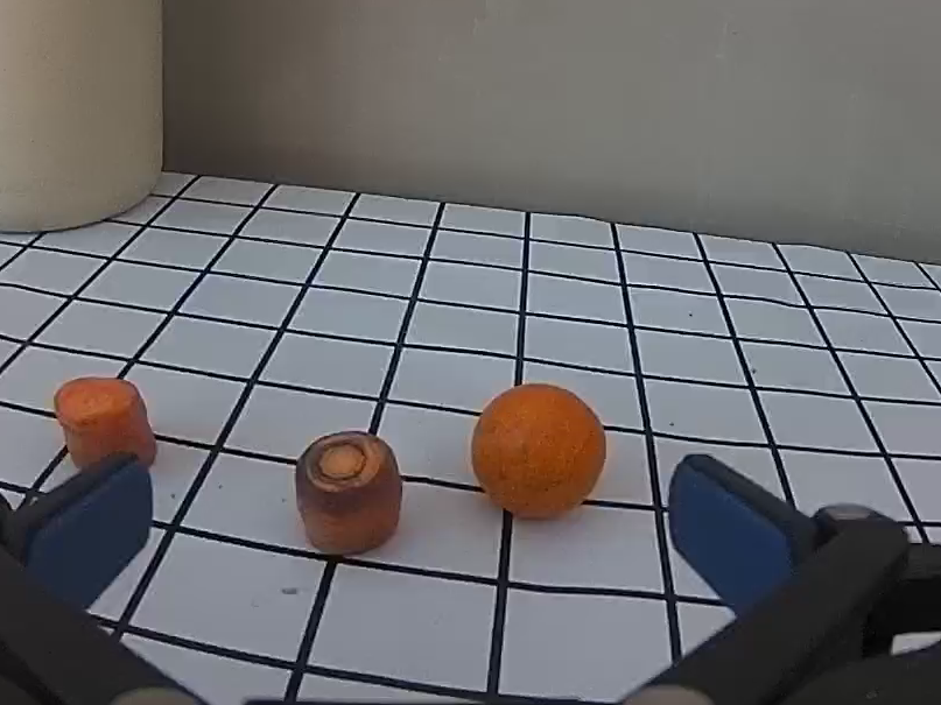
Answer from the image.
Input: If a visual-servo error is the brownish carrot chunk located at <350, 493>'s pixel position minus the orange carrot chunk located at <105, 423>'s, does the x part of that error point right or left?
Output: right
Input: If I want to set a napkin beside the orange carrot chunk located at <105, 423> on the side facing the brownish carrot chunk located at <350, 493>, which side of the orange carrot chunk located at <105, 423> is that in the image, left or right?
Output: right
